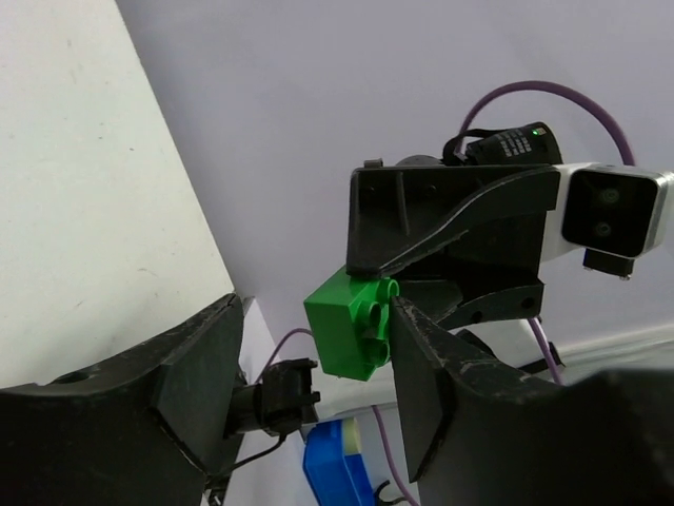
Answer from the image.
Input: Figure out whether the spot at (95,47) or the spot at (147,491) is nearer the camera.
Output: The spot at (147,491)
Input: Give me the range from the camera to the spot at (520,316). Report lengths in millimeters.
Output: Approx. 225 mm
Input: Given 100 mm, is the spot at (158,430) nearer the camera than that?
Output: Yes
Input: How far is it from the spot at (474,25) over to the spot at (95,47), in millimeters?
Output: Approx. 550 mm
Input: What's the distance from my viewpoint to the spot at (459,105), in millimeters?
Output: Approx. 691 mm
